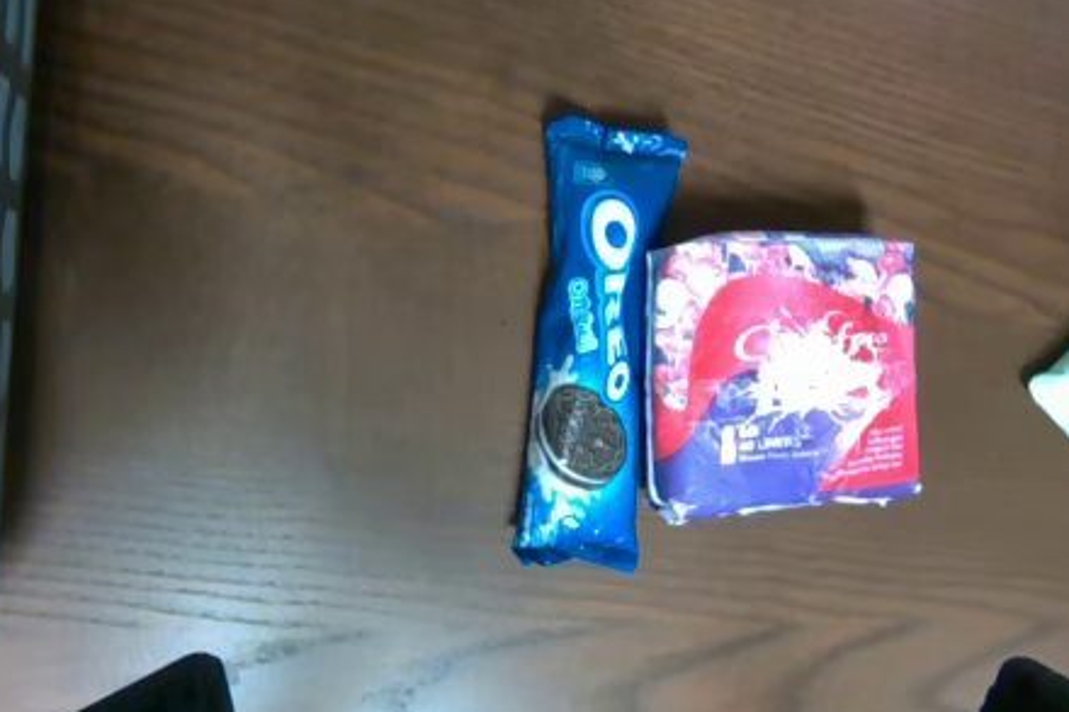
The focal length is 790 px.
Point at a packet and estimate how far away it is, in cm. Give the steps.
Pixel: (613, 166)
Endpoints: (581, 557), (617, 128)
Span in the image = √((617 - 581)² + (557 - 128)²) = 431 px
True span ≈ 19.0 cm
Distance = focal length × true span / span in the image = 790 × 19.0 / 431 = 34.8 cm
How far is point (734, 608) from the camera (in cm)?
41.2
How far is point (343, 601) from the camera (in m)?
0.34
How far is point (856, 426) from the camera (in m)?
0.35
